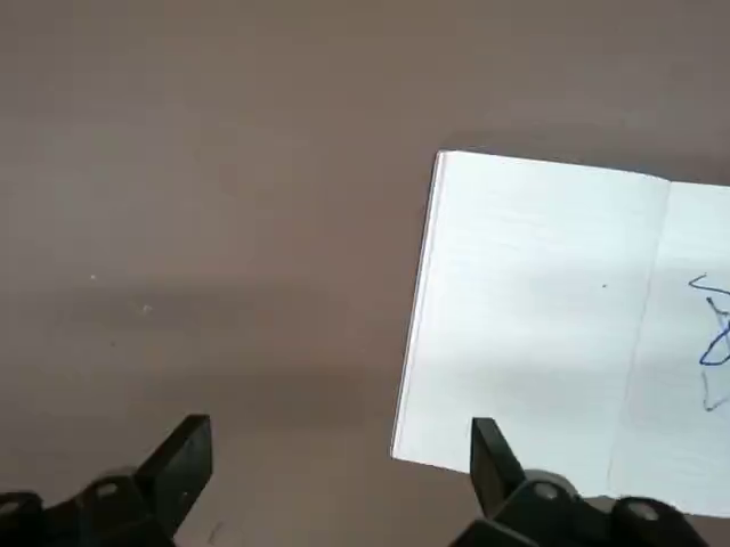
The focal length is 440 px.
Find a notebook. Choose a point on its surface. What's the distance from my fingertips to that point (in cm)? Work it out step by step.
Where the fingertips would meet: at (343, 423), depth ≈ 15.6 cm
Notebook: at (572, 318), depth ≈ 28.4 cm
Forward = object depth - fingertip depth = 28.4 - 15.6 = 12.8 cm
Right of the fingertips ≈ 14.0 cm
Down from the fingertips ≈ -2.6 cm
Distance = √(forward² + right² + down²) = √(12.8² + 14.0² + (-2.6)²) = 19.1 cm
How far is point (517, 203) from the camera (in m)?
0.279
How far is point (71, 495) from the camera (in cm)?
33.7
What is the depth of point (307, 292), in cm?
30.4
